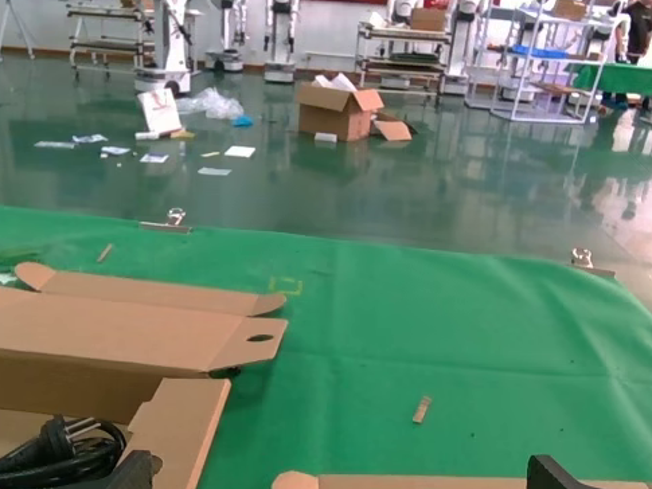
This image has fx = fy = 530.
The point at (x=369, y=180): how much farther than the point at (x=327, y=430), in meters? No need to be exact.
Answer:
3.1
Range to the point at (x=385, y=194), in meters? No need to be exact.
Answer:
3.3
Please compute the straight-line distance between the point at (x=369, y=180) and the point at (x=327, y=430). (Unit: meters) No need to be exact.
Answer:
3.2
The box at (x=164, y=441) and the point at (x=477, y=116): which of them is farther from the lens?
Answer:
point at (x=477, y=116)
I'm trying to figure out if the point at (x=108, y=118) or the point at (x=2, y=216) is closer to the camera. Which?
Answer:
point at (x=2, y=216)
